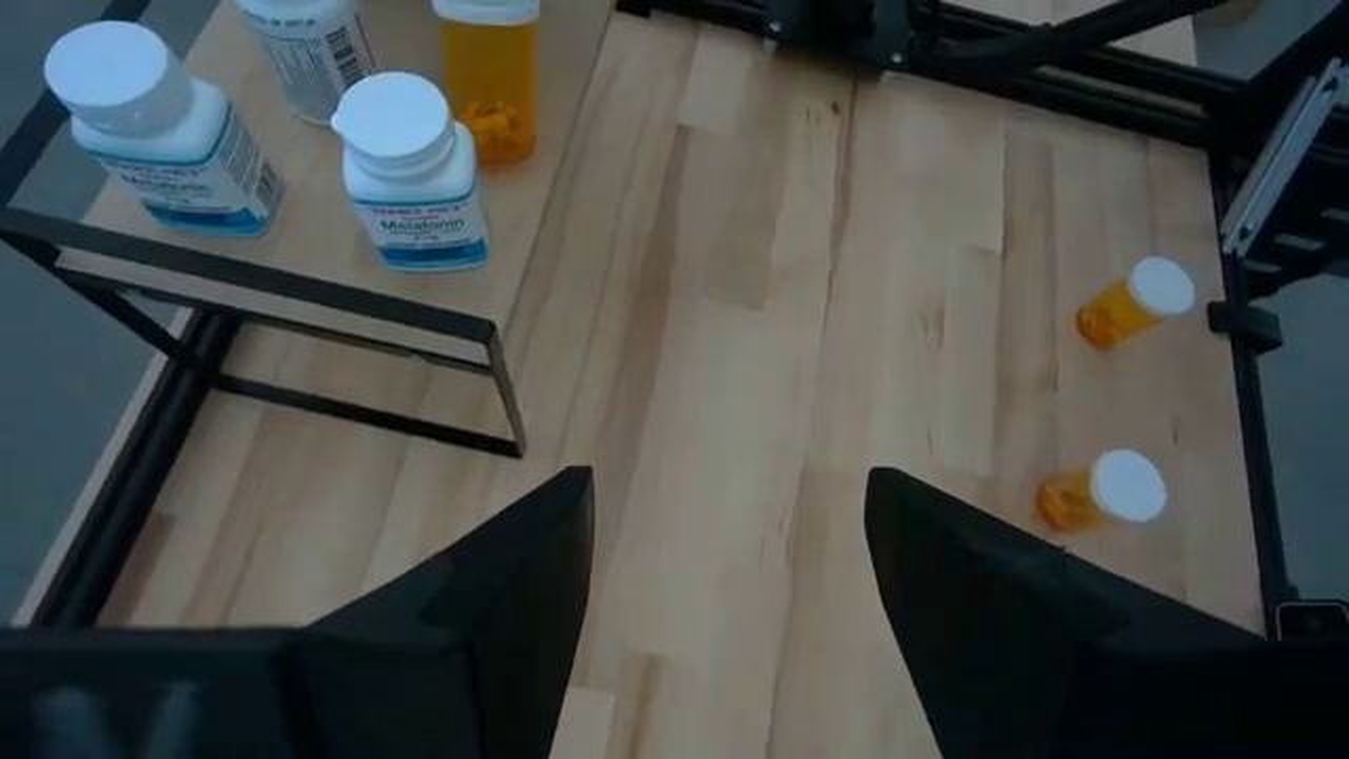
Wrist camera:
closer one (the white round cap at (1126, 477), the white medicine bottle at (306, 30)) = the white medicine bottle
